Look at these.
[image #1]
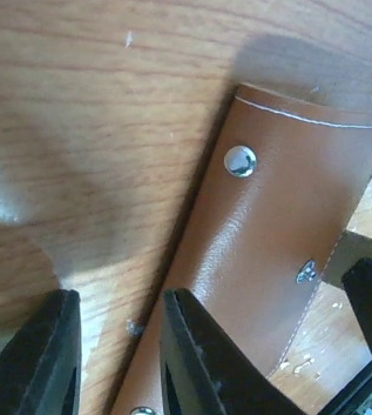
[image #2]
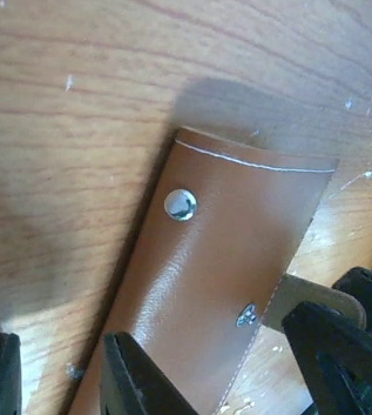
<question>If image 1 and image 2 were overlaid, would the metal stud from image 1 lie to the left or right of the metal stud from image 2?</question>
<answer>right</answer>
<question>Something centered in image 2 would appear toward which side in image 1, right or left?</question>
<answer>right</answer>
